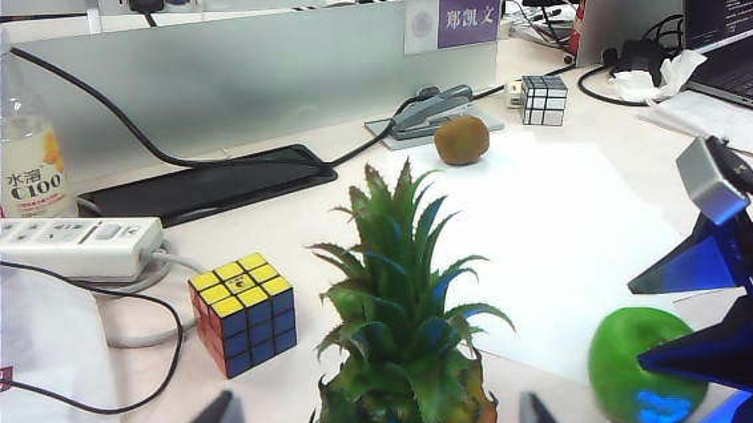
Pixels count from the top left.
The fingertips would draw even with the apple seen at (645, 401) after a forward move of 207 millimeters.
The gap between the jaw tips and the spiky green crown seen at (401, 334) is about 189 millimeters.
To bring the tool in line with the apple seen at (645, 401), nudge it right.
